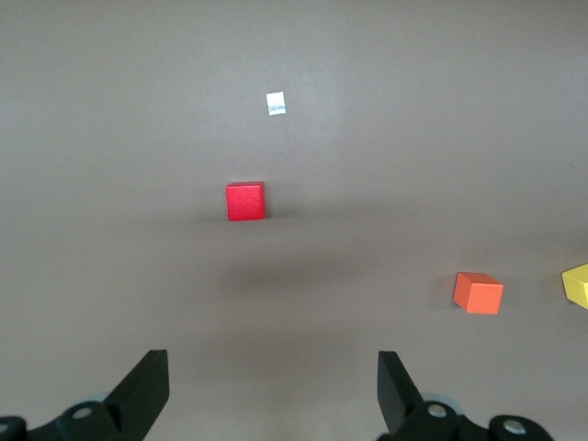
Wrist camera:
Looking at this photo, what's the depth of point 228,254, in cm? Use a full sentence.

The camera depth at point 228,254 is 55.7cm.

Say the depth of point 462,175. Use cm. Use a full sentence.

Seen from the camera, point 462,175 lies at a depth of 54.2cm.

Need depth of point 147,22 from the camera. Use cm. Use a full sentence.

The picture puts point 147,22 at a depth of 47.8cm.

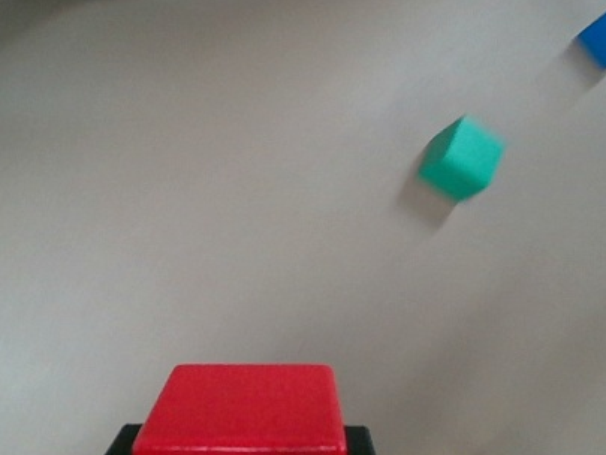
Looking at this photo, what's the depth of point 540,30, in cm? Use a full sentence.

The camera depth at point 540,30 is 65.8cm.

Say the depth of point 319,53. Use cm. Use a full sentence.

Seen from the camera, point 319,53 lies at a depth of 54.7cm.

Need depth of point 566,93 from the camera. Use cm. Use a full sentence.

The picture puts point 566,93 at a depth of 64.7cm.

